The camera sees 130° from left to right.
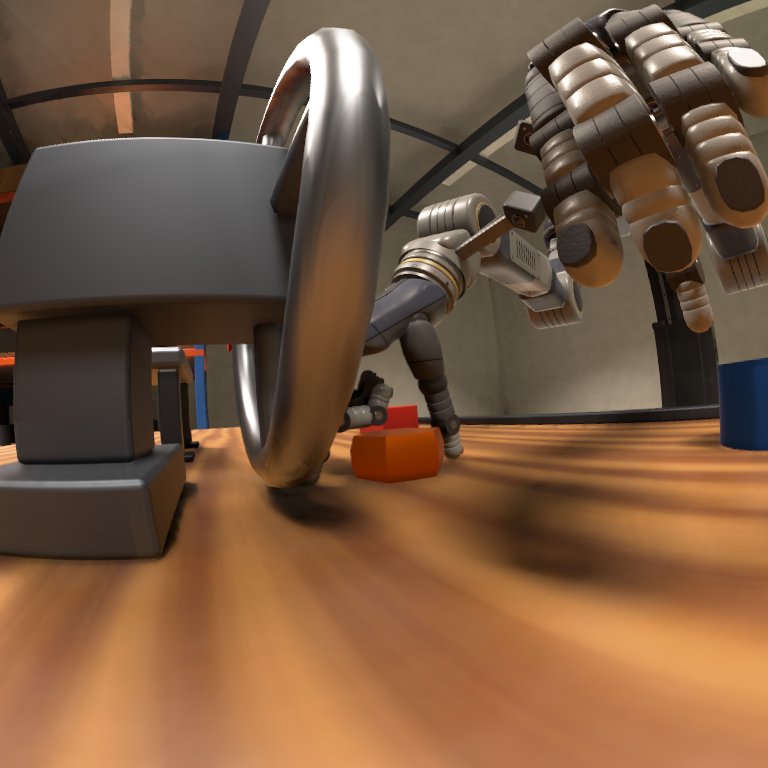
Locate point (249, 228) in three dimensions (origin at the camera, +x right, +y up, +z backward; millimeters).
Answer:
(-65, 75, -144)

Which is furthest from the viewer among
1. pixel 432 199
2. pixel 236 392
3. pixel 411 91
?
pixel 432 199

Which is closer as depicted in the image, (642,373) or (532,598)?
(532,598)

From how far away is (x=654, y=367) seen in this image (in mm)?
5308

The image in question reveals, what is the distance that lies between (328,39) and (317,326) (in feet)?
0.376

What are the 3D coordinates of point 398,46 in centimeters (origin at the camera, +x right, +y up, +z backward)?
(17.9, 417.0, -271.2)

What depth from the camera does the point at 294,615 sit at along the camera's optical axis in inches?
2.64

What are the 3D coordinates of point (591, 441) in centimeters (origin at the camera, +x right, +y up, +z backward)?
(18.8, -5.2, -26.6)

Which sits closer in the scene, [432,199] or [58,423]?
[58,423]

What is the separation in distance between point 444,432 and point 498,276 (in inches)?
9.43

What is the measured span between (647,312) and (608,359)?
138.3 cm

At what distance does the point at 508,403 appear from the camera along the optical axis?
8930 mm

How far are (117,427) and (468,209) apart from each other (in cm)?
30.6

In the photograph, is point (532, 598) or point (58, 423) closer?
point (532, 598)

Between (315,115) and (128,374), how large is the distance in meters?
0.133

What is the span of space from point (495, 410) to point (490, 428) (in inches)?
351.69

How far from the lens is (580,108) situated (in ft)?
0.127

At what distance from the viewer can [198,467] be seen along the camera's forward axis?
29.1 cm

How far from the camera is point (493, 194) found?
20.772ft

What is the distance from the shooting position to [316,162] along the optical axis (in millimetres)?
76

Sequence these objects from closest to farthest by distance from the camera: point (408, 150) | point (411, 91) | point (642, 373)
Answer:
point (411, 91) < point (408, 150) < point (642, 373)

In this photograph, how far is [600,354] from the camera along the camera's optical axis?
6.439 m

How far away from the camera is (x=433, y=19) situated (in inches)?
89.10
